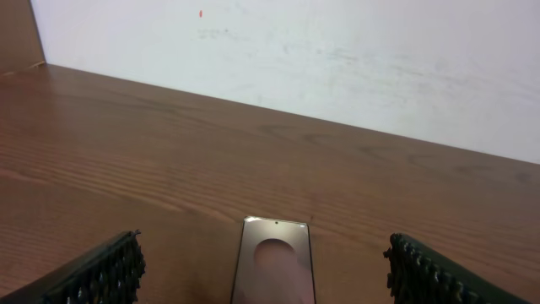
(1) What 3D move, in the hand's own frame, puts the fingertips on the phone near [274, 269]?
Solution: Right: 0.3 centimetres, down: 15.5 centimetres, forward: 12.4 centimetres.
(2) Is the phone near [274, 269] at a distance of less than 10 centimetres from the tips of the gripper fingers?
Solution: No.
